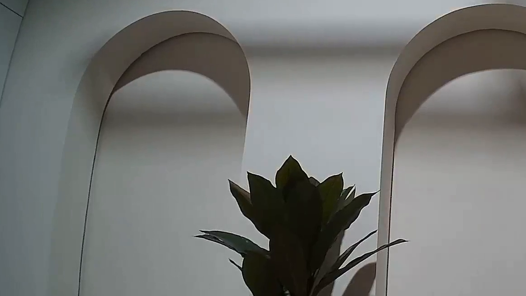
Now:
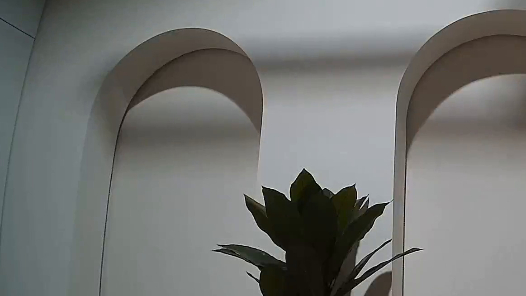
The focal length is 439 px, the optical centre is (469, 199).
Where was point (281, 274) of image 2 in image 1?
[264, 262]
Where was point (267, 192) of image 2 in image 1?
[252, 178]
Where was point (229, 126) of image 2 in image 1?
[215, 111]
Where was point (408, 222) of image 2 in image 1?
[394, 213]
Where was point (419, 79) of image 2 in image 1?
[409, 71]
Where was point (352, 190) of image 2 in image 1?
[338, 180]
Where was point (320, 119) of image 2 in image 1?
[308, 107]
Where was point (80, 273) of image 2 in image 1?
[60, 256]
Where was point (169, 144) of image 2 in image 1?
[154, 127]
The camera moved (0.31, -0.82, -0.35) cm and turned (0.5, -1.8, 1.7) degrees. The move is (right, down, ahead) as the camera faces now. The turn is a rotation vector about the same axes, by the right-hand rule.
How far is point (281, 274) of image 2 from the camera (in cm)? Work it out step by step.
Same point in image 1: (264, 262)
Lens distortion: small
With the camera's turn undone = (264, 262) rotated by (-0.5, 1.8, -1.7) degrees = (282, 271)
Disparity in y = 271 - 274 = -3 px, too small to triangulate
Estimated depth ≈ 112.8 cm
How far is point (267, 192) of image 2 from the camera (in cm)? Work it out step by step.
Same point in image 1: (252, 178)
Lens distortion: too large to triangulate
Estimated depth ≈ 111.1 cm
